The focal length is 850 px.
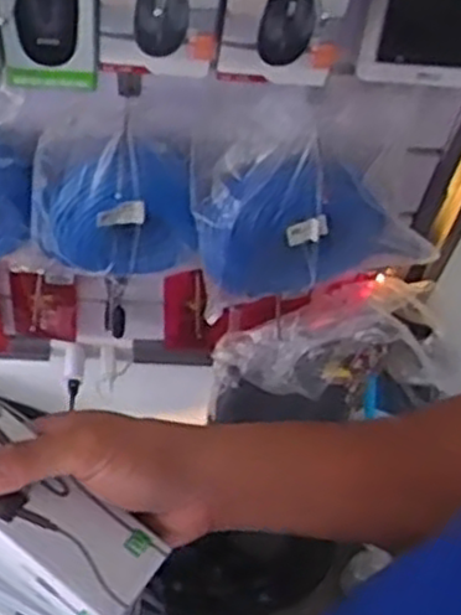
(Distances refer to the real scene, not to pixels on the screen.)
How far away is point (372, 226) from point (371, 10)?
0.761 feet

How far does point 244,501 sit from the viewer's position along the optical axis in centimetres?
45.5

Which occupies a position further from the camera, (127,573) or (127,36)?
(127,36)

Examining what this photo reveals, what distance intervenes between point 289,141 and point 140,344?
49.2 centimetres

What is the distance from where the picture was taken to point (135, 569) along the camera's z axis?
416 millimetres

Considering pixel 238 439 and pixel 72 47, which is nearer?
pixel 238 439

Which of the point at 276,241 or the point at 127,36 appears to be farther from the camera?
the point at 276,241

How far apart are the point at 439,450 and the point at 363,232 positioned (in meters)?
0.455

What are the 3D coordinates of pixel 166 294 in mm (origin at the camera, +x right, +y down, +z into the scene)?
(-85, -17, 1112)

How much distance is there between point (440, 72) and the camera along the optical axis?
2.515ft

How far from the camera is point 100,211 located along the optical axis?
2.769 feet

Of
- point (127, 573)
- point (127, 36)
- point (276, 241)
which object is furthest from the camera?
point (276, 241)

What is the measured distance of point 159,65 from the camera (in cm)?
73.6

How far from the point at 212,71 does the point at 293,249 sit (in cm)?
22.5

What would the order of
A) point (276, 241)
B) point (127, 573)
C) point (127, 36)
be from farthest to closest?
point (276, 241), point (127, 36), point (127, 573)

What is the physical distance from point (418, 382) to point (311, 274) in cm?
25.1

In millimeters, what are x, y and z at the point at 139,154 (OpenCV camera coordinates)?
(-90, -149, 826)

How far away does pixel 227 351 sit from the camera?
3.628ft

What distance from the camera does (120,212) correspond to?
846 mm

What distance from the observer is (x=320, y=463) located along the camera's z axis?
45.9 centimetres

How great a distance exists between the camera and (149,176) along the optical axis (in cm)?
84.1

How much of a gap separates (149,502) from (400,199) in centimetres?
61.4

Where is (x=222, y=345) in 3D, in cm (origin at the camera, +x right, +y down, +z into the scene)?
(-1.2, 4.9, 111.3)
